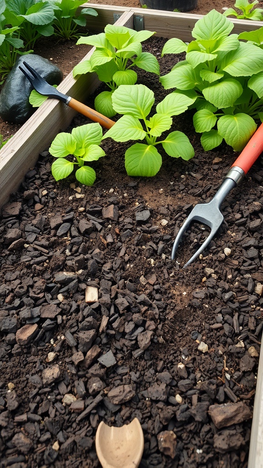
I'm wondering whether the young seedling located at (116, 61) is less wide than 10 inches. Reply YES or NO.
YES
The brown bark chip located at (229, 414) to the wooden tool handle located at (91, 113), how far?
roughly 26.5 inches
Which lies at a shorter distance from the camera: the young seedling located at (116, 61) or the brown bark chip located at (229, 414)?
The brown bark chip, it seems.
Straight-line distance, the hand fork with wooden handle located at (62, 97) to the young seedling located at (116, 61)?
I get 6.1 inches.
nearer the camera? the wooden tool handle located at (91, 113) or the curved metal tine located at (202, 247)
The curved metal tine is nearer the lens.
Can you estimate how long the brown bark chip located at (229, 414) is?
2.4 inches, roughly.
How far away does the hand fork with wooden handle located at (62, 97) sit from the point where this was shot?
I'd estimate 40.7 inches.
